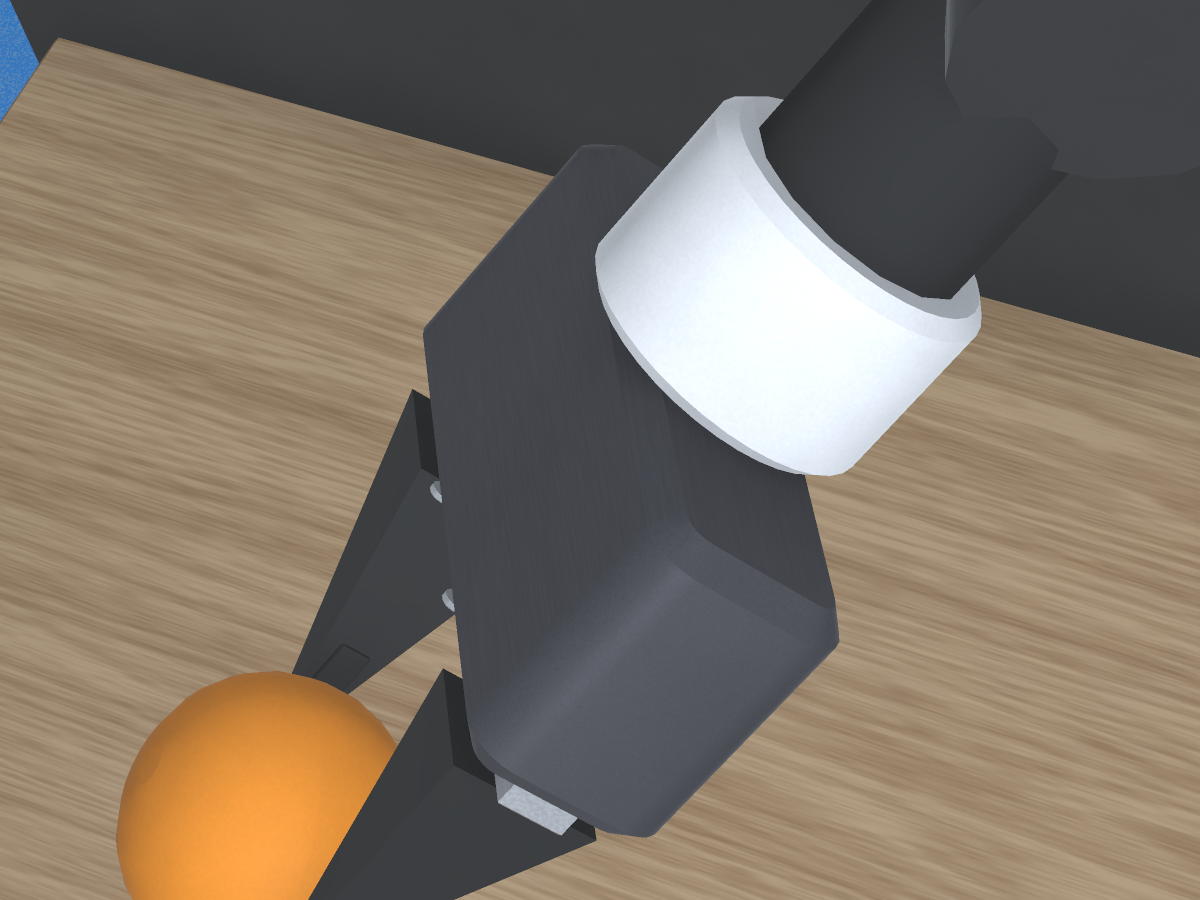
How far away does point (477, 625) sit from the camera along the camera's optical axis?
0.699 meters

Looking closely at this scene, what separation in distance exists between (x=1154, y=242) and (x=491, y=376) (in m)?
0.232

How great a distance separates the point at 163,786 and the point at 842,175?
0.602 feet

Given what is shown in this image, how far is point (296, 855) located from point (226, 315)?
0.958ft

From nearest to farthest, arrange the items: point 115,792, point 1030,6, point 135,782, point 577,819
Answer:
point 1030,6
point 577,819
point 135,782
point 115,792

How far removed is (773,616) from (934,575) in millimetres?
265

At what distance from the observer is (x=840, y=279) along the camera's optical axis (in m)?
0.678

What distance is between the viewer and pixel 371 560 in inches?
30.62

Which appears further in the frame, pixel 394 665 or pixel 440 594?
pixel 394 665

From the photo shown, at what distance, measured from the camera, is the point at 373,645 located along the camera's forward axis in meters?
0.790

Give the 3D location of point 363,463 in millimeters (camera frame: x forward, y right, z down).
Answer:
(978, -59, 3)

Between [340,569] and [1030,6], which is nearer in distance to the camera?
[1030,6]

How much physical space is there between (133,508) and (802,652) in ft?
1.133

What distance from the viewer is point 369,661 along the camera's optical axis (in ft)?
2.597

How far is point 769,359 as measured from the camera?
26.98 inches

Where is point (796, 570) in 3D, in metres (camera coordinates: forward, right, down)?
(0.678, 0.034, 0.021)

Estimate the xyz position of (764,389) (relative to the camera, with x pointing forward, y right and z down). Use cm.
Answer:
(68.8, 2.9, -1.1)

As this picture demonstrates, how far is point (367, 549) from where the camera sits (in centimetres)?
78.1

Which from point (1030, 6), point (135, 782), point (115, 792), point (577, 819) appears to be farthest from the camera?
point (115, 792)

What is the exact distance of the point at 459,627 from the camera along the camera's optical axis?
0.705m

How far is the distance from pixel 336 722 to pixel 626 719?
0.098 metres

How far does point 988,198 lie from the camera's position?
679mm

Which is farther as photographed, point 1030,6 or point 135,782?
point 135,782
